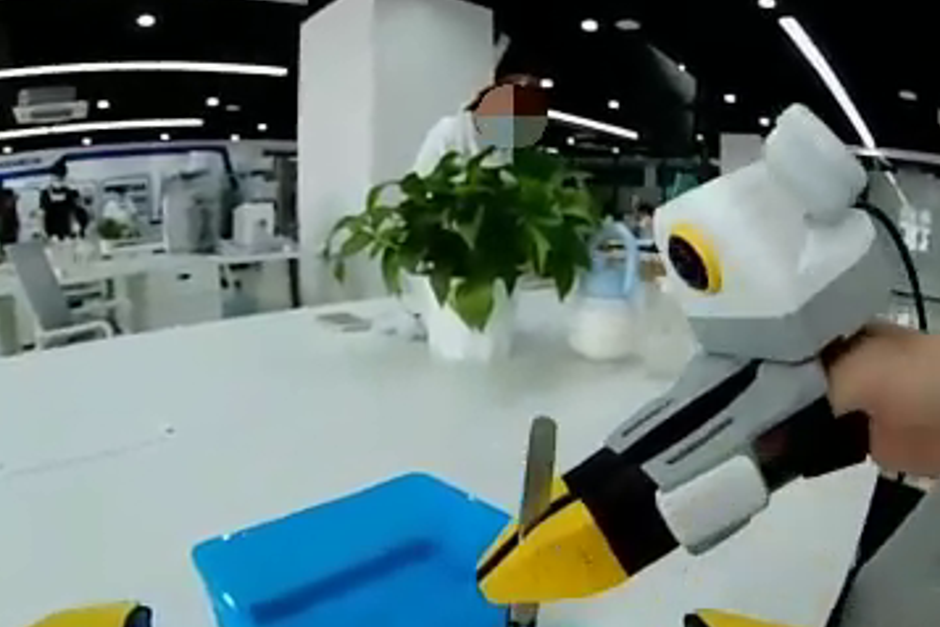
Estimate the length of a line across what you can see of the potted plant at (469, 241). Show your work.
Real size ≈ 30.7 cm
Opposite edges: (412, 295), (558, 159)
Size in pixels = sqrt((558 - 412)^2 + (295 - 159)^2) = 200 px
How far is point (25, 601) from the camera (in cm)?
27.1
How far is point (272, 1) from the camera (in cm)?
325.6
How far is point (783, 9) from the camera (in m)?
2.625
